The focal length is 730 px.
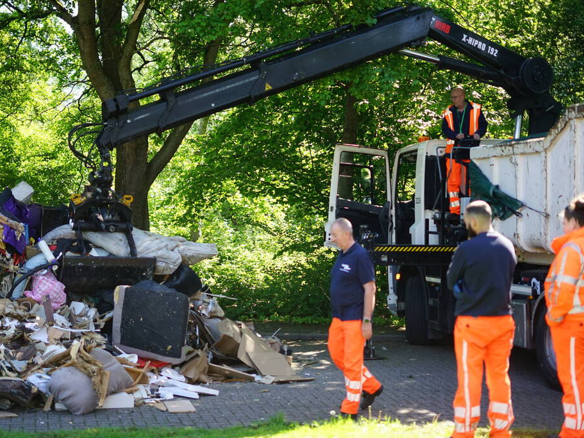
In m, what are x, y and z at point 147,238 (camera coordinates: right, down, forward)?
(-1.87, 0.26, 9.47)

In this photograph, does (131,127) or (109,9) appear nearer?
(131,127)

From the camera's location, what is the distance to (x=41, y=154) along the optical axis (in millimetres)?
20878

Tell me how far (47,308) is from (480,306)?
17.0 feet

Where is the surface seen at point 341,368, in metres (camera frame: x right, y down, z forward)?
(0.44, 1.32, 6.50)

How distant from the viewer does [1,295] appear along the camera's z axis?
29.5 ft

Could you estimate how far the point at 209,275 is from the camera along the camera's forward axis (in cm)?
1672

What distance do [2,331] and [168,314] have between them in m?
1.78

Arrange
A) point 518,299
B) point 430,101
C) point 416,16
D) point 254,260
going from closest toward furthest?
point 518,299 < point 416,16 < point 430,101 < point 254,260

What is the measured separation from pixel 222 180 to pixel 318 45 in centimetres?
565

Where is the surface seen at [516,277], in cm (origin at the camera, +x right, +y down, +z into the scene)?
(262, 69, 860)

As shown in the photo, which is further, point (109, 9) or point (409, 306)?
point (109, 9)

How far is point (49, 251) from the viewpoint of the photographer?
29.7 ft

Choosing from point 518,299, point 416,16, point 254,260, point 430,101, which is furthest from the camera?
point 254,260

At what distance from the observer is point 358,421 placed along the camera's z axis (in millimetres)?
6382

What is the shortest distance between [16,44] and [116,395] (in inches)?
459

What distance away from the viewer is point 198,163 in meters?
16.2

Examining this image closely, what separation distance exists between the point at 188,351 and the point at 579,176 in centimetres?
465

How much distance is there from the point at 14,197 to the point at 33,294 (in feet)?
6.38

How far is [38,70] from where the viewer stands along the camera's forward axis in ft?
55.9

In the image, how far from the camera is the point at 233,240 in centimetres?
2246

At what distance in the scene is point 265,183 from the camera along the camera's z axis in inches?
581
